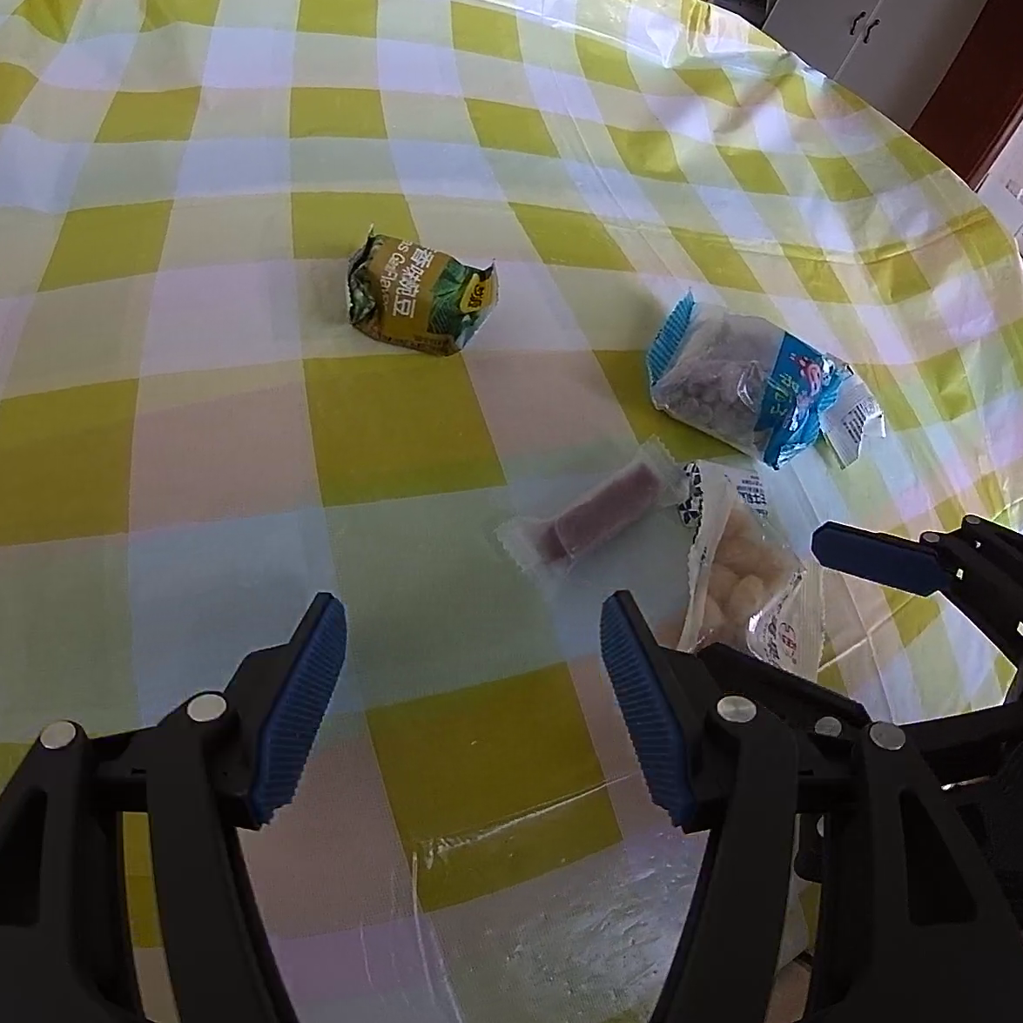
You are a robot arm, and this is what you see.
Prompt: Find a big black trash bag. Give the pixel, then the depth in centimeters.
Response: There isn't a big black trash bag in this view.

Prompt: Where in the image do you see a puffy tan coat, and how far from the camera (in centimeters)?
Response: I don't see a puffy tan coat.

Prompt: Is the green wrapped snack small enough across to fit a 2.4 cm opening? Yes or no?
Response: No.

